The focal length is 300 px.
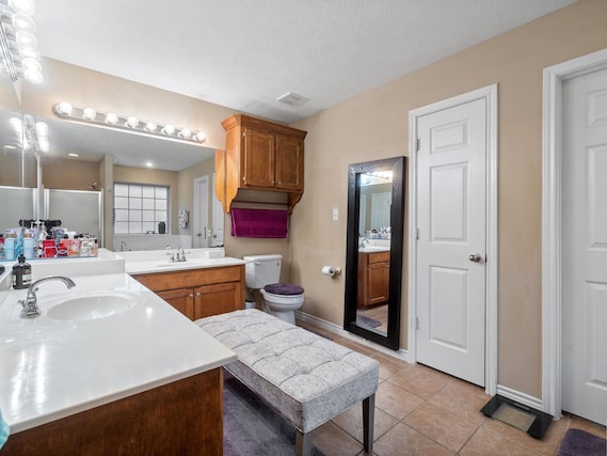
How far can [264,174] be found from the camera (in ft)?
10.3

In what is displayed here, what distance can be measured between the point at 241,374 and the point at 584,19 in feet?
8.76

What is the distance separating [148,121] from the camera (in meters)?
2.76

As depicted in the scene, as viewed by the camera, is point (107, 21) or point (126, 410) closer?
point (126, 410)

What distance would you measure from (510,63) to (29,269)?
3.04 meters

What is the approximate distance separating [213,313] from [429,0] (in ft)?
8.93

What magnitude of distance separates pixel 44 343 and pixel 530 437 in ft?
7.34

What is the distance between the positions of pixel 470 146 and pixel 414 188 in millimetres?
489

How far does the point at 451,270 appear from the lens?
7.23 ft

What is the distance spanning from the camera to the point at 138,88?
268 centimetres

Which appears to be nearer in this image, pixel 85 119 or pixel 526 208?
pixel 526 208

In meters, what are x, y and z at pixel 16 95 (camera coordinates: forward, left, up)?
(1.76, 1.68, 0.77)

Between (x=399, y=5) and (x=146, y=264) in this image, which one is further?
(x=146, y=264)

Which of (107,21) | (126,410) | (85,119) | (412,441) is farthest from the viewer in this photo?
(85,119)

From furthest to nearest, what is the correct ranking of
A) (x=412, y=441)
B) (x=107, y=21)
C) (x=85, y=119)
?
(x=85, y=119)
(x=107, y=21)
(x=412, y=441)

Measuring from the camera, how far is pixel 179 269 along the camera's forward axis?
7.98 ft

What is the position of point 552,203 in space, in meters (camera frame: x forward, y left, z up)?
(1.72, -1.45, 0.14)

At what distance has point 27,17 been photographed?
1612 mm

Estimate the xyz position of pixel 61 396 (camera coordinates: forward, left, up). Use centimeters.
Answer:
(63, 51, -35)

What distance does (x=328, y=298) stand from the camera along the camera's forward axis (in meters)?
3.18

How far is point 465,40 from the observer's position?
79.3 inches

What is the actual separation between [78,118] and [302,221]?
225cm

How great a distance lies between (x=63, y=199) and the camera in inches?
88.6
